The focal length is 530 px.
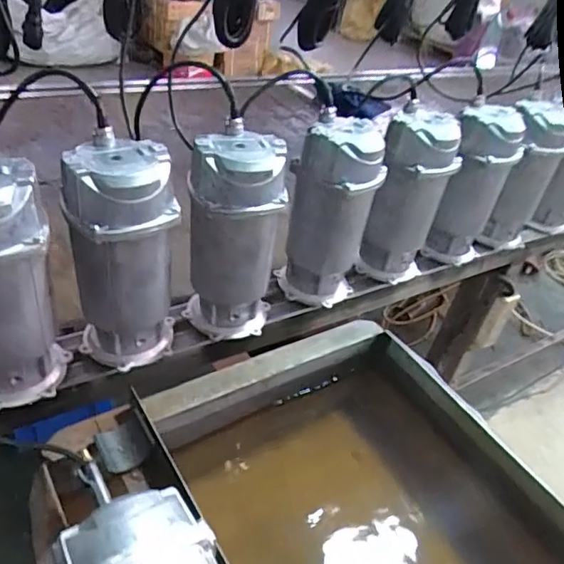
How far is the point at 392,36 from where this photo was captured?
3.749 ft

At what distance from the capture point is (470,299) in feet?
4.630

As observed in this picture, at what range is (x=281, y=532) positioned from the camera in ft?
2.456

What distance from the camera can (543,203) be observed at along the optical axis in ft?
4.016

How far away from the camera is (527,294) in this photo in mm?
2494

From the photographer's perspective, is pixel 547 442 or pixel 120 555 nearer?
pixel 120 555

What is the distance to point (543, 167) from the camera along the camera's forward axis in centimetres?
105.6

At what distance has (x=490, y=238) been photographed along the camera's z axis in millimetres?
1166

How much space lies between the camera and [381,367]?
36.07 inches

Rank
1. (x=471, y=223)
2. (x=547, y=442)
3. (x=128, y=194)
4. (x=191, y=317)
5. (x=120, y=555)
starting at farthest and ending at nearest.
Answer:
(x=547, y=442), (x=471, y=223), (x=191, y=317), (x=128, y=194), (x=120, y=555)

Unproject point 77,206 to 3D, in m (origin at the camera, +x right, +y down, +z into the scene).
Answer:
(-0.235, -0.087, 0.612)

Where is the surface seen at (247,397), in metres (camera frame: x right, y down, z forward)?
(-0.051, 0.171, 0.790)

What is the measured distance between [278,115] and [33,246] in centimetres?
120.9

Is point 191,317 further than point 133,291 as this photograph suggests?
Yes

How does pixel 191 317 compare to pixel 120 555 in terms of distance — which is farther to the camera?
pixel 191 317

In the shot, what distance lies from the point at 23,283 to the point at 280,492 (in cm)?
47.2

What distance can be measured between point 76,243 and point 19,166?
10.0cm

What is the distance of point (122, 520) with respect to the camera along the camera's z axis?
46.1cm

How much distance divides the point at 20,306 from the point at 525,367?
5.924 feet

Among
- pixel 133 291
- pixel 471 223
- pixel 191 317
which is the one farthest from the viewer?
pixel 471 223

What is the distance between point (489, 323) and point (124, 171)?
3.486 feet

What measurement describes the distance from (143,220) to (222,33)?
496mm

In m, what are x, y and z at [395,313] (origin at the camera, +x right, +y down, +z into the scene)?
(0.407, 0.113, 1.909)
